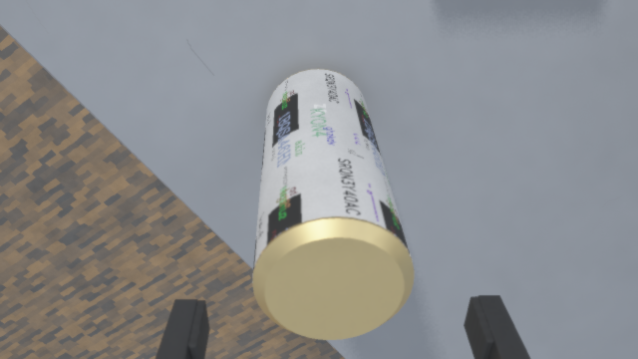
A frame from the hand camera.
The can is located 1 inch from the end effector's fingertips.
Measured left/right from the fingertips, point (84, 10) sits 4 inches left.
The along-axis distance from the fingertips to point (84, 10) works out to 6 inches.
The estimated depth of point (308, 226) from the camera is 6 inches.
